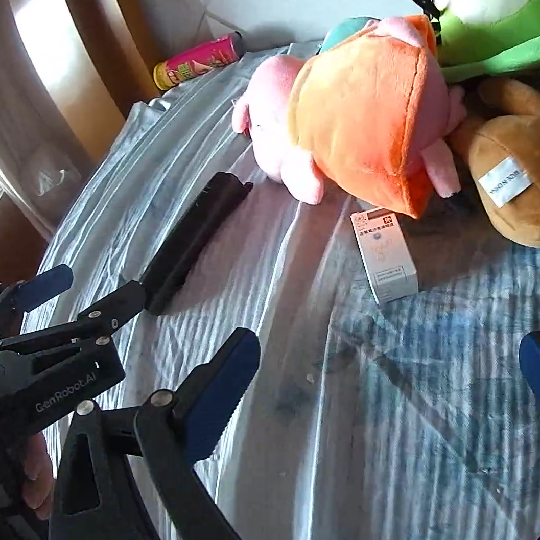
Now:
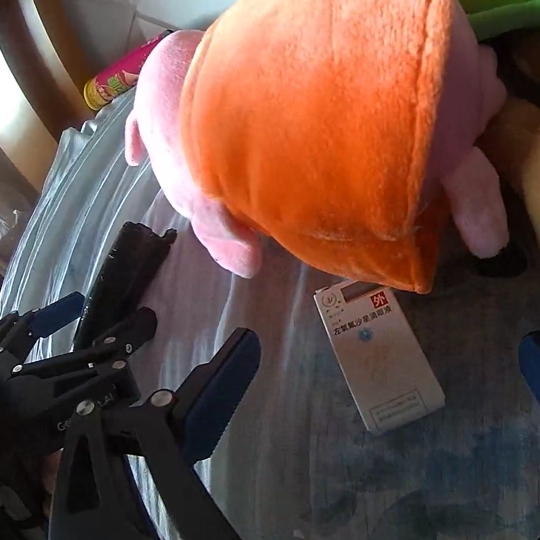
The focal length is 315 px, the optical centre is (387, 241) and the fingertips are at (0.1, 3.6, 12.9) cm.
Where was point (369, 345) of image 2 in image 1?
[378, 241]
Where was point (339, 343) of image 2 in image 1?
[362, 239]
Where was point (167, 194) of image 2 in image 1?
[256, 155]
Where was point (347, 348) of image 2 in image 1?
[366, 242]
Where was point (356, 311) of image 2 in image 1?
[373, 224]
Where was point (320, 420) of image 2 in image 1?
[341, 297]
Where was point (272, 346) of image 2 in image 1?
[319, 254]
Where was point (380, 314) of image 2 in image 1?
[387, 227]
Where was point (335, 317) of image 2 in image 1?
[362, 226]
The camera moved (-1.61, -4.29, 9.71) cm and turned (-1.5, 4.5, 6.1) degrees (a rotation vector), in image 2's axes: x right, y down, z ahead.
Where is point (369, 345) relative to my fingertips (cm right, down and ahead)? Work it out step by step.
In image 1: (378, 241)
Lens distortion: small
With the camera's turn undone = (378, 241) rotated by (1.5, -4.5, -6.1) degrees = (353, 235)
Disparity in y = 235 - 345 = -110 px
Pixels from centre = 235 - 241 = -6 px
Depth = (focal length * move down - pixels from centre * move ahead) / disparity = (315 * (-4.29) - (-6) * 9.71) / (-110) = (-1351.35 - (-58.26)) / (-110) = -1293.09 / (-110) = 11.8 cm
Right of the camera = (x - centre x) * depth / focal length = (369 - 387) * 11.8 / 315 = -0.7 cm
Down from the camera = (y - centre y) * depth / focal length = (345 - 241) * 11.8 / 315 = 3.9 cm
From the fingertips = (right, down, depth) - fingertips = (-0.7, 3.9, 11.8) - (0.1, 3.6, 12.9) = (-0.8, 0.3, -1.1) cm
Would closing now pinch that exact spot? yes
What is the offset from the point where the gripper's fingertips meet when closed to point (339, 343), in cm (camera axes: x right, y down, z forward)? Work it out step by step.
In image 1: (362, 239)
Lens distortion: small
With the camera's turn undone = (362, 239) rotated by (1.5, -4.5, -6.1) degrees = (336, 235)
Disparity in y = 235 - 343 = -108 px
Pixels from centre = 235 - 241 = -6 px
Depth = (focal length * move down - pixels from centre * move ahead) / disparity = (315 * (-4.29) - (-6) * 9.71) / (-108) = (-1351.35 - (-58.26)) / (-108) = -1293.09 / (-108) = 12.0 cm
Right of the camera ~ -1.9 cm
Down from the camera ~ 4.0 cm
From the fingertips = (right, down, depth) - fingertips = (-1.9, 4.0, 12.0) - (0.1, 3.6, 12.9) = (-2.0, 0.4, -0.9) cm
Would closing now pinch that exact spot? yes
